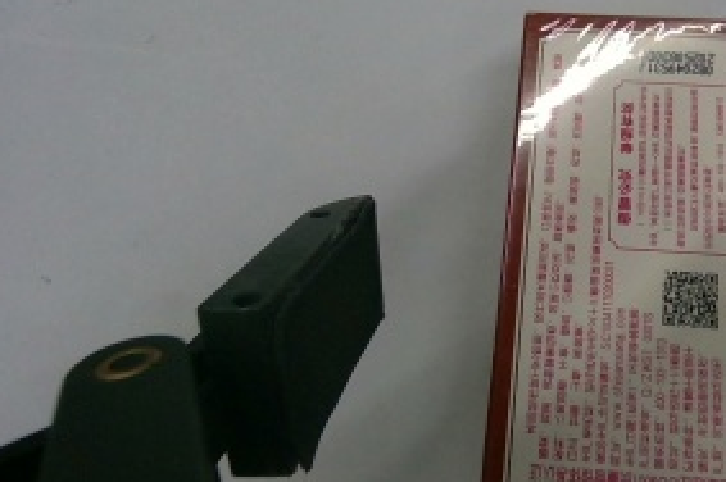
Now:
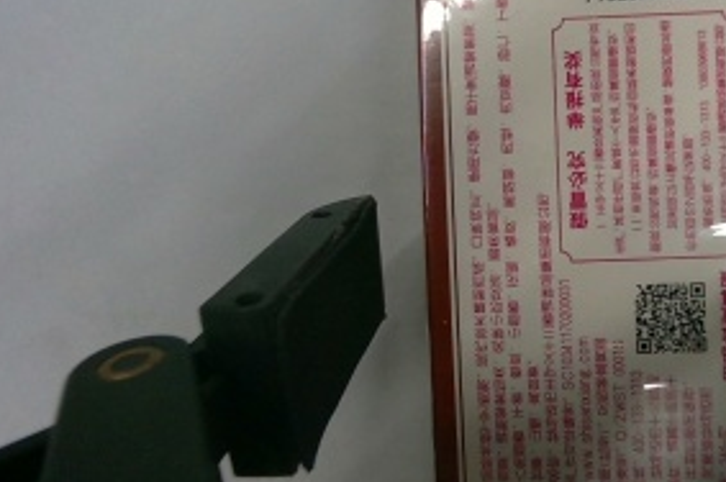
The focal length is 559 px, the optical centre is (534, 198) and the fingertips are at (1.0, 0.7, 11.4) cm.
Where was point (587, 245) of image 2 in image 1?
[629, 237]
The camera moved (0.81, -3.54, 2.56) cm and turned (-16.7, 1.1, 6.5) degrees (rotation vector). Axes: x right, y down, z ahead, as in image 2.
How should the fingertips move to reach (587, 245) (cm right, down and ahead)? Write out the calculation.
Match in image 1: (629, 237)
Lens distortion: small
With the camera's turn undone = (629, 237) rotated by (16.7, -1.1, -6.5) degrees = (615, 62)
Disparity in y = 62 - 245 = -183 px
Pixels from centre = 62 - 198 = -136 px
Depth = (focal length * move down - pixels from centre * move ahead) / disparity = (559 * (-3.54) - (-136) * 2.56) / (-183) = (-1978.86 - (-348.16)) / (-183) = -1630.7 / (-183) = 8.9 cm
Right of the camera = (x - centre x) * depth / focal length = (587 - 534) * 8.9 / 559 = 0.8 cm
Down from the camera = (y - centre y) * depth / focal length = (245 - 198) * 8.9 / 559 = 0.7 cm
From the fingertips = (right, down, depth) - fingertips = (0.8, 0.7, 8.9) - (1.0, 0.7, 11.4) = (-0.2, 0.0, -2.5) cm
Would closing now pinch that exact spot? yes
